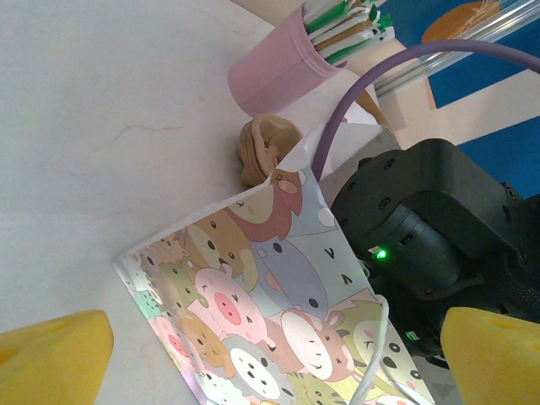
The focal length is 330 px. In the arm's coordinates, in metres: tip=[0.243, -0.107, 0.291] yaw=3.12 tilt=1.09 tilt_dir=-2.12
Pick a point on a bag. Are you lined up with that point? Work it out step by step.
Bag: at (253, 311)
Going straight down, the gripper lands at: (51, 343)
Error right in the image ≈ 0.079 m
Error up in the image ≈ 0.017 m
Image right, in the arm's axes = (cos(yaw), sin(yaw)) = (cos(3.12), sin(3.12)) = (-1.000, 0.022)
Image up, in the arm's axes = (-sin(yaw), cos(yaw)) = (-0.022, -1.000)
Move = error right · image right + error up · image up = 0.079 · (-1.000, 0.022) + 0.017 · (-0.022, -1.000) = (-0.079, -0.015) m
New position = tip + move = (0.243, -0.107) + (-0.079, -0.015) = (0.164, -0.122) m
Distance to move = √((-0.079)² + (-0.015)²) = 0.080 m
Lined up (within 0.02 m)? 0.080 ≥ 0.02, so no
